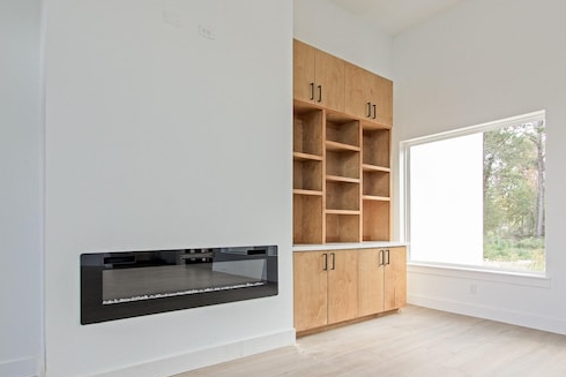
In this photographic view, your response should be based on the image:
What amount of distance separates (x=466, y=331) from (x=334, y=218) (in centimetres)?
180

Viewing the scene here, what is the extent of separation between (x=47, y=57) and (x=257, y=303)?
215 cm

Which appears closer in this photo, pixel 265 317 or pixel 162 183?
pixel 162 183

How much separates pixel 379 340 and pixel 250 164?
1.88 m

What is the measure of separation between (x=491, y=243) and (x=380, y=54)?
2.68 meters

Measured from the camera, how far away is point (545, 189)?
3515mm

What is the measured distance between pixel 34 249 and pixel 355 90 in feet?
11.0

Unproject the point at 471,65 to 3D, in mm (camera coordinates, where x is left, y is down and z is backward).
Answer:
(-2086, -1359, -4147)

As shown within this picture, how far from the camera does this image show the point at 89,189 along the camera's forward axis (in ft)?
7.62

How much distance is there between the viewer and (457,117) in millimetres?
4242

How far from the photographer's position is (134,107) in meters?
2.50

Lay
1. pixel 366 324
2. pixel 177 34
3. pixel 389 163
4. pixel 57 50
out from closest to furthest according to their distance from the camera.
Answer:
pixel 57 50 → pixel 177 34 → pixel 366 324 → pixel 389 163

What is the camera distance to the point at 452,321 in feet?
12.5

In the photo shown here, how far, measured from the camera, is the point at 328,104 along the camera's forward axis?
3949mm

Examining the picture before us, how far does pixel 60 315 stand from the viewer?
220cm

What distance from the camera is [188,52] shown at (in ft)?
9.00

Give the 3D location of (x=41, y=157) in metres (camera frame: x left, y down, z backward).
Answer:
(1.68, -0.21, -2.72)

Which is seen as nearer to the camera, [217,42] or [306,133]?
[217,42]

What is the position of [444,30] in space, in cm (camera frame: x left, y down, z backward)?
(-190, -185, -445)

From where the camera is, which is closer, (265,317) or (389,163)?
(265,317)

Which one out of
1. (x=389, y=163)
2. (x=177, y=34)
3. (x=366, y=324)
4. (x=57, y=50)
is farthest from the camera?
(x=389, y=163)

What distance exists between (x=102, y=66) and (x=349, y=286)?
277 centimetres

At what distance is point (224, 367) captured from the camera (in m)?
2.66
